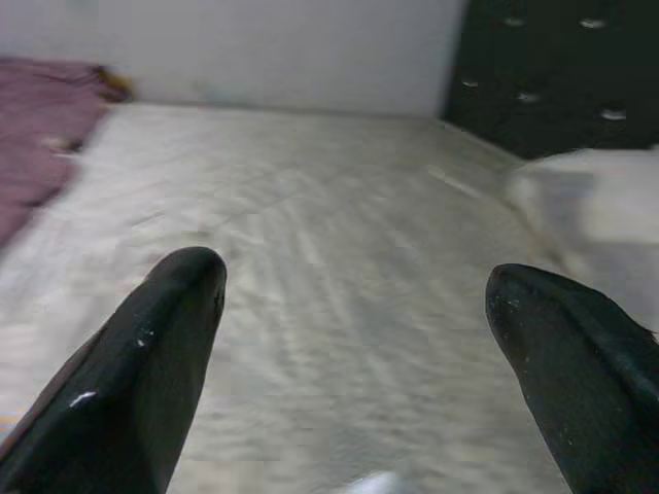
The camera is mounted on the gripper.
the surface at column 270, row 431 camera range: 12.6 inches
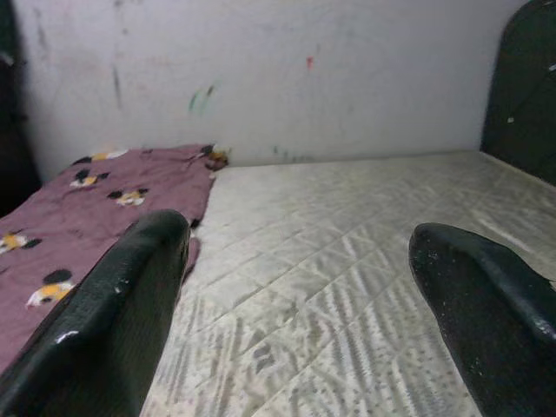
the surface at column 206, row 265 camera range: 31.4 inches
